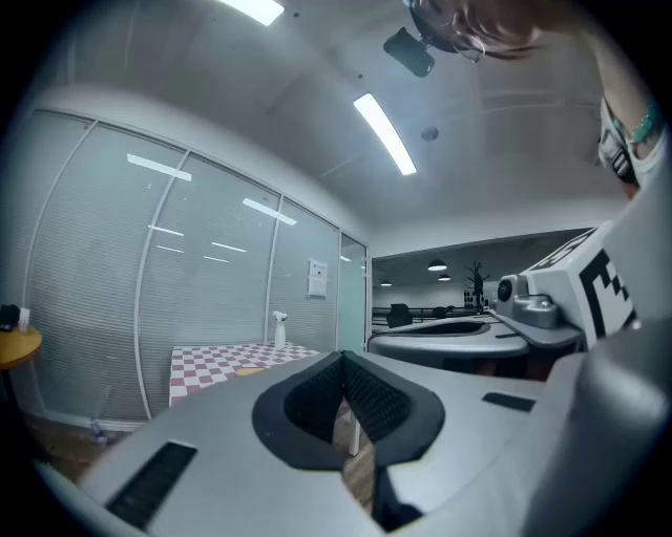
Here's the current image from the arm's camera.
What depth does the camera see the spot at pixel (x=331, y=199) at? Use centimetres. I'd say 246.1 centimetres.
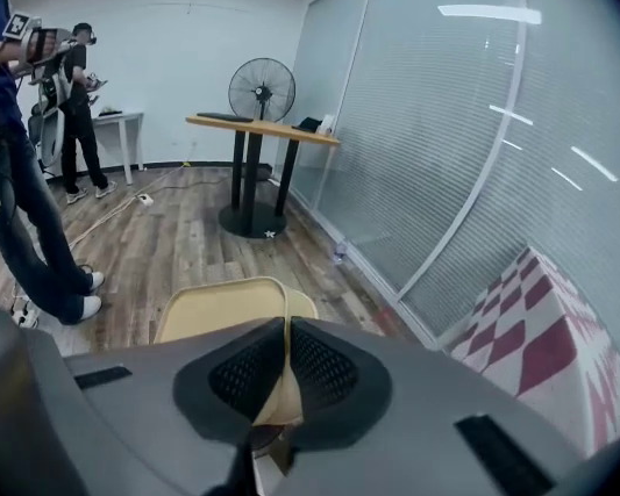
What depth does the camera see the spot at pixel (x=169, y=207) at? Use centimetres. I'd say 118.0 centimetres.
